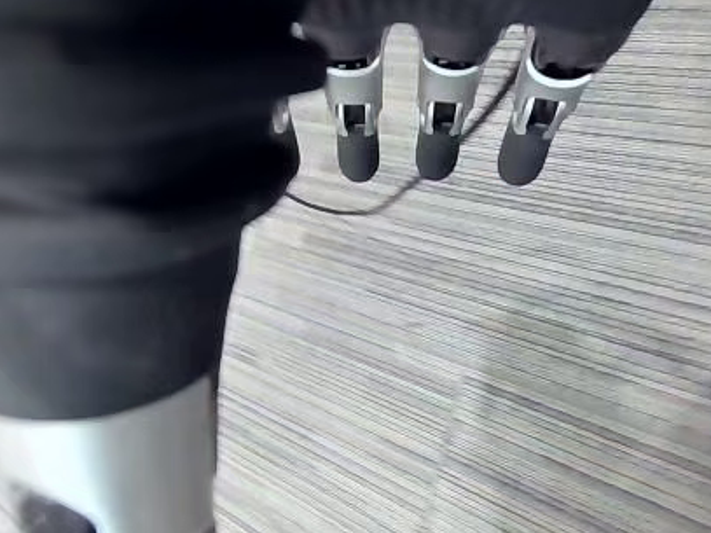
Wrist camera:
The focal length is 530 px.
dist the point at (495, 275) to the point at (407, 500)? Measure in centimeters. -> 28.5 centimeters.
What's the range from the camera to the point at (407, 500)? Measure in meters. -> 0.621 meters.
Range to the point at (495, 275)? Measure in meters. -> 0.599 meters.
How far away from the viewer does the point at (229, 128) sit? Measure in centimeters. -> 6.7 centimeters.
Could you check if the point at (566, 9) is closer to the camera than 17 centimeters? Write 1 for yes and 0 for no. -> 1
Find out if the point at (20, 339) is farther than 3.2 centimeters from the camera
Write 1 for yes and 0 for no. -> 1
